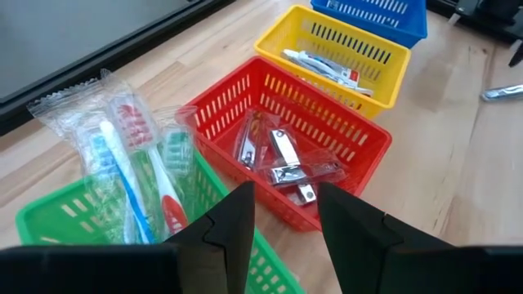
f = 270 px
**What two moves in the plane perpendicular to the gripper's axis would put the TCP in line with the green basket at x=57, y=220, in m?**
left 0.148 / down 0.049

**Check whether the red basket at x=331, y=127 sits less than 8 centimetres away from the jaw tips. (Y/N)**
N.

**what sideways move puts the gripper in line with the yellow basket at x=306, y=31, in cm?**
right 4.5

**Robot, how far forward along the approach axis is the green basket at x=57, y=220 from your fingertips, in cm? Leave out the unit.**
5.1

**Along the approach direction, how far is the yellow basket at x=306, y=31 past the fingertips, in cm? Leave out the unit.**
28.4

